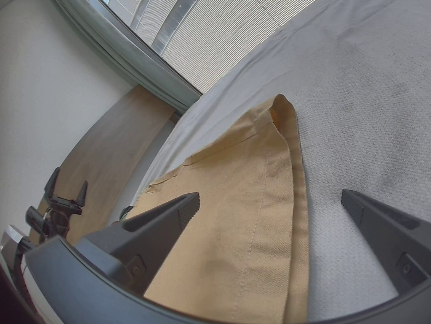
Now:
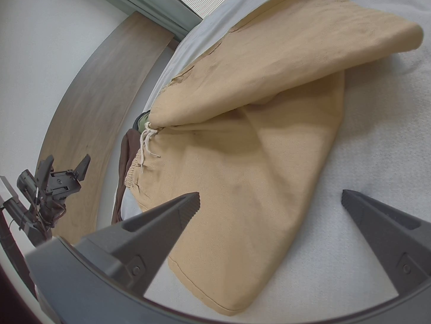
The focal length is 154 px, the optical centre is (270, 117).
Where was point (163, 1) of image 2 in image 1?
[163, 78]
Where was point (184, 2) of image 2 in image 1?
[184, 79]
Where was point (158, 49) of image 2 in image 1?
[158, 124]
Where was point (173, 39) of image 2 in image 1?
[174, 113]
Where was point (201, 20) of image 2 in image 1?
[200, 97]
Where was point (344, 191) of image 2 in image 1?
on the gripper
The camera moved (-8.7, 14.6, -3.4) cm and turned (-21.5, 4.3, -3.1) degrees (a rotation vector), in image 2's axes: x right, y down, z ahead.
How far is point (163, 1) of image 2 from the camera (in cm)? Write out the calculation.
Same point in image 1: (163, 78)
Lens distortion: too large to triangulate
Depth ≈ 77.2 cm
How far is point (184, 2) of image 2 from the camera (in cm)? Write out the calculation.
Same point in image 1: (184, 79)
Lens distortion: too large to triangulate
Depth ≈ 88.6 cm
